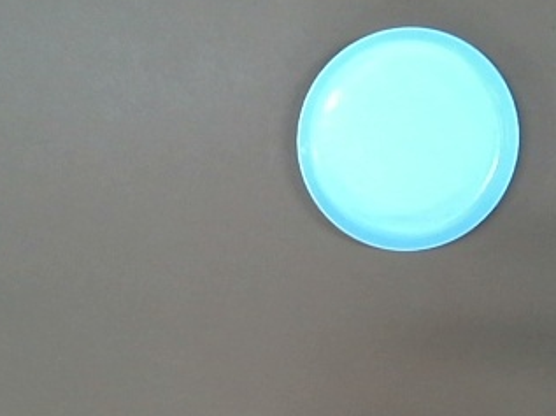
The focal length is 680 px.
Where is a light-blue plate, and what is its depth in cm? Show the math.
Location: (409, 125)
Edges: (408, 27), (408, 250)
Apparent size = 250 − 27 = 223 px
Physical size ≈ 18.7 cm
Depth = focal length × physical size ÷ apparent size = 680 × 18.7 ÷ 223 = 57.0 cm
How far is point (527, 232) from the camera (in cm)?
60.1
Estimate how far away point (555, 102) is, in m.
0.578
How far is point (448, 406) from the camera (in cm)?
63.8
